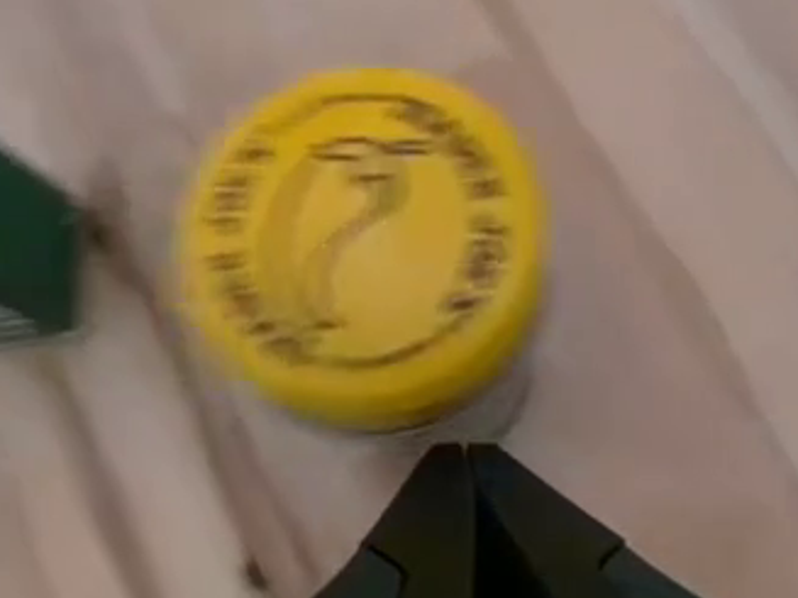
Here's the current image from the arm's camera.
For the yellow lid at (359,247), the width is 4.8 cm.
